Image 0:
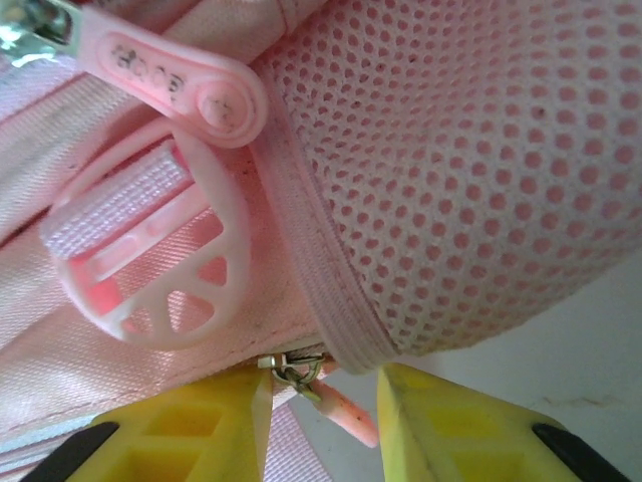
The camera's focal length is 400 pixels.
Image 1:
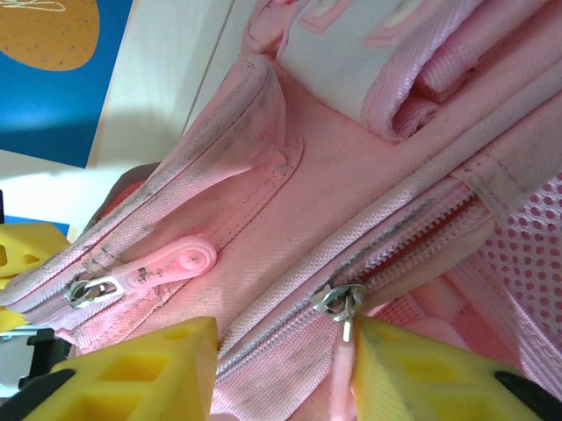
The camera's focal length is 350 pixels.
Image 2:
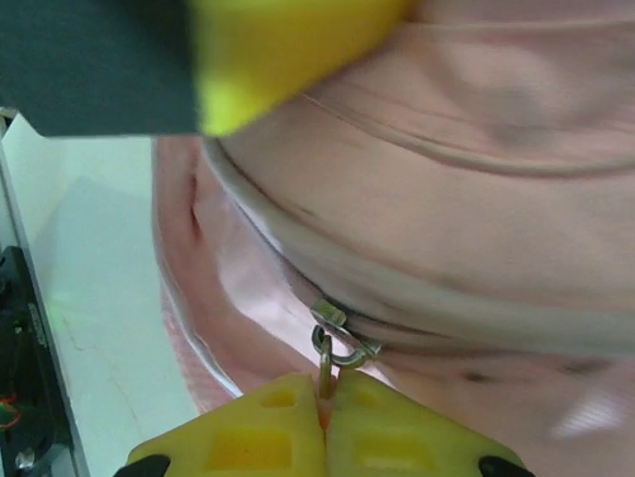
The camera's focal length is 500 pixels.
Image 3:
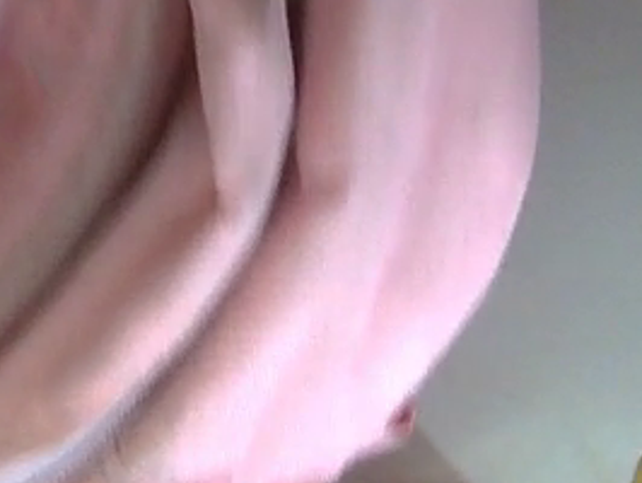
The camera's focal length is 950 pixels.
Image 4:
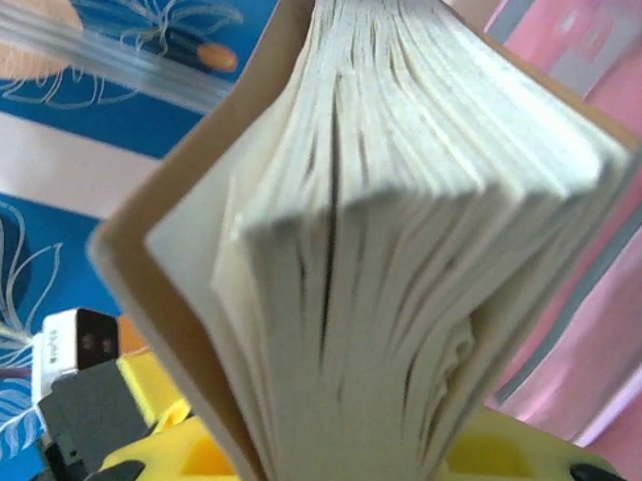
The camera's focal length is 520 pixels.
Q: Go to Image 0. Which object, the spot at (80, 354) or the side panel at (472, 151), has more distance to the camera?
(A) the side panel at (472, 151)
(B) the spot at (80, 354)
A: (B)
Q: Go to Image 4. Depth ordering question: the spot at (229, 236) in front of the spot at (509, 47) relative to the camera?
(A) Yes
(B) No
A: (A)
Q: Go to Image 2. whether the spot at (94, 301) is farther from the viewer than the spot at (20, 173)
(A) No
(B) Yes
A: (A)
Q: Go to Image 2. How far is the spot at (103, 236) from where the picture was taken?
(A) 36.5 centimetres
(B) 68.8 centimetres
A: (A)
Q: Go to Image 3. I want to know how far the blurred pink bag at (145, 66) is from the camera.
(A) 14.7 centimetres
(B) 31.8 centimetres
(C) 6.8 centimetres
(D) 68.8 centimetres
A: (A)
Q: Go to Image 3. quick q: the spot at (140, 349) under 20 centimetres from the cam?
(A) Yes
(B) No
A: (A)
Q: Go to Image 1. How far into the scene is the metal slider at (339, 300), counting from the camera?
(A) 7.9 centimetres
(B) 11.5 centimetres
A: (A)
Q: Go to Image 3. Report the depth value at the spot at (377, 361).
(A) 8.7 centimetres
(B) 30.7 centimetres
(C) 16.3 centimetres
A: (C)
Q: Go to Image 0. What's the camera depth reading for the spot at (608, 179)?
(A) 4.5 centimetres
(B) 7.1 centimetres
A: (B)
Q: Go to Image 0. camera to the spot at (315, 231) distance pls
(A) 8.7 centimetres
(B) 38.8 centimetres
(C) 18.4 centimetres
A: (A)
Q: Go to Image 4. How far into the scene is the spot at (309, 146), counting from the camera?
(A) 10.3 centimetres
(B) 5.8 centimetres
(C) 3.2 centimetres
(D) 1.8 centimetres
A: (B)
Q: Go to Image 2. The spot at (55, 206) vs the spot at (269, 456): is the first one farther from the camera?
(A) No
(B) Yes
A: (B)
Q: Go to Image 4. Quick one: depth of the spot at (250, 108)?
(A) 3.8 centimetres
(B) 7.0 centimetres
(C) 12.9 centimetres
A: (B)
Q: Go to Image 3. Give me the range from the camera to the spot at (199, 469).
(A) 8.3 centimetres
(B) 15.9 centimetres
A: (B)
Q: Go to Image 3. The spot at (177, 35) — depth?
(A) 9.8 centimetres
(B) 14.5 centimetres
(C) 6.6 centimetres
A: (B)
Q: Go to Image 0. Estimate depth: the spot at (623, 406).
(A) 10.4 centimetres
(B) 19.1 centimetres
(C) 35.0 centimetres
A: (A)
